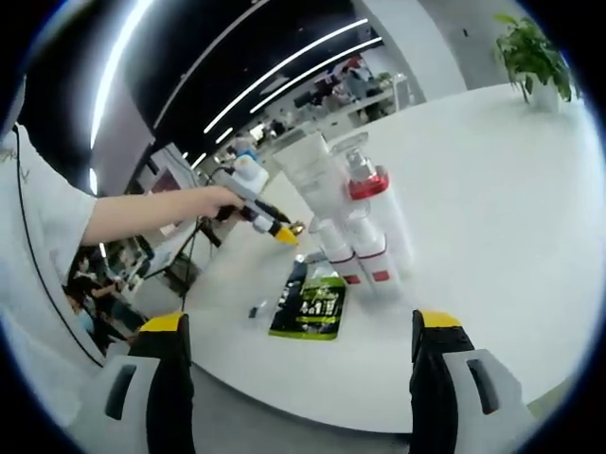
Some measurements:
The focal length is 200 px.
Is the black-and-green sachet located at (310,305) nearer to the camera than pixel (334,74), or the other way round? the black-and-green sachet located at (310,305)
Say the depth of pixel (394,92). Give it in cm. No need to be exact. 126 centimetres
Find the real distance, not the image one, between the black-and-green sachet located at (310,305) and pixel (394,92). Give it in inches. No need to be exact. 70 inches
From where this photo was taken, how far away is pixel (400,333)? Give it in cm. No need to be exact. 17 centimetres
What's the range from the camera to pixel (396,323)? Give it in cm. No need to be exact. 18 centimetres
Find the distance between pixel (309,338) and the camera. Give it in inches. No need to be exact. 9 inches
